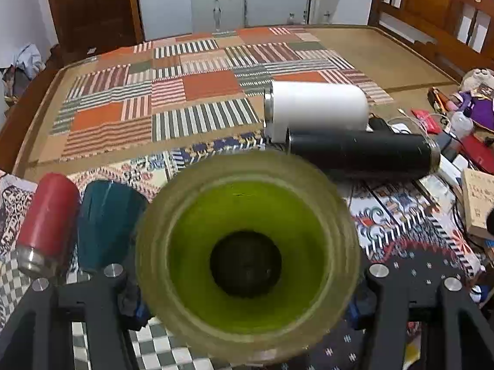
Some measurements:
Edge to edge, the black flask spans 2.1 inches.
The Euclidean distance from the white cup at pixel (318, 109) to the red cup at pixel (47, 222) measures 13.3 inches.
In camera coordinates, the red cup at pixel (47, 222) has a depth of 8.5 inches.
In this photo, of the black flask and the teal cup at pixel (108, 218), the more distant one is the black flask.
